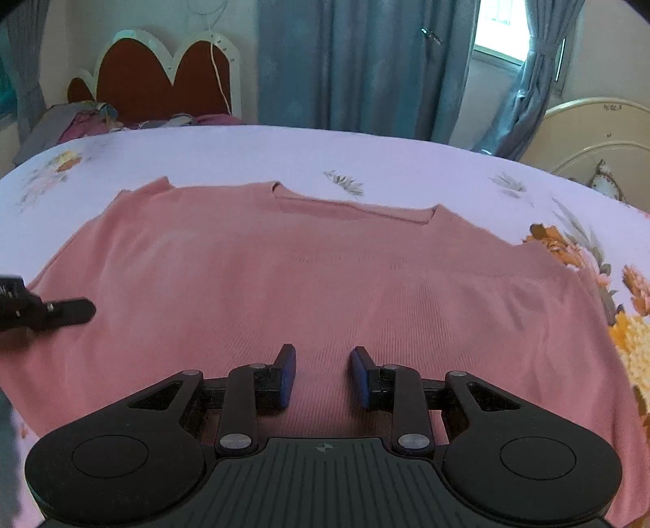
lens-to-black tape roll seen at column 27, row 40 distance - no black tape roll in this image
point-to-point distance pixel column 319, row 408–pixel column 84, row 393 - 6 inches
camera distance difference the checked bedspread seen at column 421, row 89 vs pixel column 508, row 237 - not visible
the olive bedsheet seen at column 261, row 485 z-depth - olive bedsheet not found
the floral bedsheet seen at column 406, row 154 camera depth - 15 inches
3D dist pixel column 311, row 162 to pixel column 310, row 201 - 4 inches
